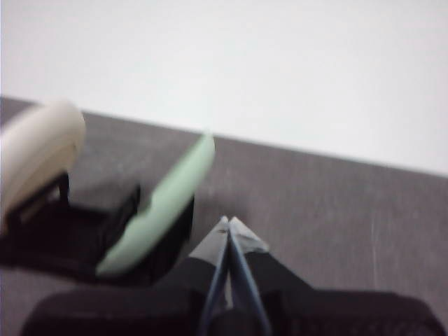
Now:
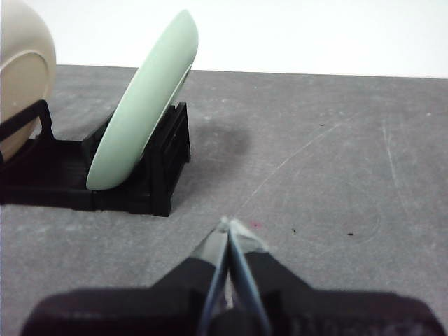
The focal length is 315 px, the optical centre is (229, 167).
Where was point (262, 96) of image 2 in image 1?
[264, 173]
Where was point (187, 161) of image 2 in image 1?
[188, 239]
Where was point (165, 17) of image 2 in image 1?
[185, 86]
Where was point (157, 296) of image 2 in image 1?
on the gripper
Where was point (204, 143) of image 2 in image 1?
[206, 218]
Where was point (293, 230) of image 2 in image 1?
hidden
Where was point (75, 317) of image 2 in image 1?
on the gripper
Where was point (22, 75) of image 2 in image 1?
[53, 157]
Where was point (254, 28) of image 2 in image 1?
[264, 106]
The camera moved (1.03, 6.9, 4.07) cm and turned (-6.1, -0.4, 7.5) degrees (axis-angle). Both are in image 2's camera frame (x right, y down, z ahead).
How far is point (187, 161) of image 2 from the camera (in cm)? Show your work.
Same point in image 1: (188, 239)
Lens distortion: small
Without the rotation = (188, 239) rotated by (6.1, 0.4, -7.5) degrees = (198, 209)
Parallax in y = 209 - 161 = 48 px
Pixels from centre = 209 - 167 = 42 px
Depth = (focal length * move down - pixels from centre * move ahead) / parallax = (315 * 6.9 - 42 * 4.07) / 48 = (2173.5 - 170.94) / 48 = 2002.56 / 48 = 41.7 cm
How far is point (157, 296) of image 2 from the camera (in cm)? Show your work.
Same point in image 1: it moves with the camera, so can't triangulate
Estimated depth: about 5.6 cm
